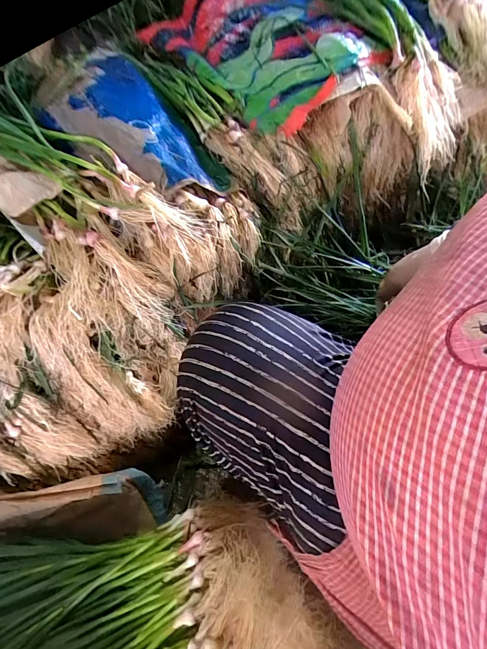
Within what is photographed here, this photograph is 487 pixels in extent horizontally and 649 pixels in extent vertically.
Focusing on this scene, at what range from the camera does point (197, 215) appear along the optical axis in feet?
1.604

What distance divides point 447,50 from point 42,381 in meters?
0.878

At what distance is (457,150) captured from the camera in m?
0.641

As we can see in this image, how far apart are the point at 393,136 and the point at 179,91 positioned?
369 millimetres

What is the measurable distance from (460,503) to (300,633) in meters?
0.475

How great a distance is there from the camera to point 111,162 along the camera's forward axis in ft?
1.665

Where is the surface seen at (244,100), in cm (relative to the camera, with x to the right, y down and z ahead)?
(0.2, -35.3, 54.7)

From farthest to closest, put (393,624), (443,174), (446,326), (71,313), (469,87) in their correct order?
(443,174)
(469,87)
(71,313)
(446,326)
(393,624)

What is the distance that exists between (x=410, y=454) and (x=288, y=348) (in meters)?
0.145

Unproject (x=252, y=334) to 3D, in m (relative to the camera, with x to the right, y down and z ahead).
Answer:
(0.007, 0.008, 0.299)

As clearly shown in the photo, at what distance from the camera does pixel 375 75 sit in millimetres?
539

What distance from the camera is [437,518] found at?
0.498ft

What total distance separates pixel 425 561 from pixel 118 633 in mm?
503

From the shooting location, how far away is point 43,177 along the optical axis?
51.3cm

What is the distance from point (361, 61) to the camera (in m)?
0.535

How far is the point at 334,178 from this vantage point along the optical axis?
59.7 cm

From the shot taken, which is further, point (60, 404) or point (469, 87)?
point (469, 87)

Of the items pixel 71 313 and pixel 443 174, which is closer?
pixel 71 313

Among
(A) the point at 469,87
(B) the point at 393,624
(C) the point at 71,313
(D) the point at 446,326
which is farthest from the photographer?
(A) the point at 469,87

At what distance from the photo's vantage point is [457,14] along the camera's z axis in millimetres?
611

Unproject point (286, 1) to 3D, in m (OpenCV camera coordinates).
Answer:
(0.069, -0.515, 0.555)

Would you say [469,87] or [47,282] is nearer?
[47,282]

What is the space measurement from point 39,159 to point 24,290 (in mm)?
213
